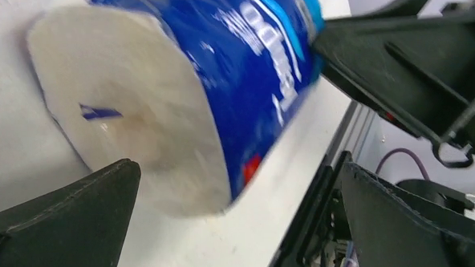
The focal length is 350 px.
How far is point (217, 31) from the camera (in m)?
0.118
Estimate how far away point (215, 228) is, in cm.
26.9
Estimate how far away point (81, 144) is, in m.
0.172
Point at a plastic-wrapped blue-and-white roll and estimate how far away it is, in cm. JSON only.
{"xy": [177, 66], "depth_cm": 11.0}
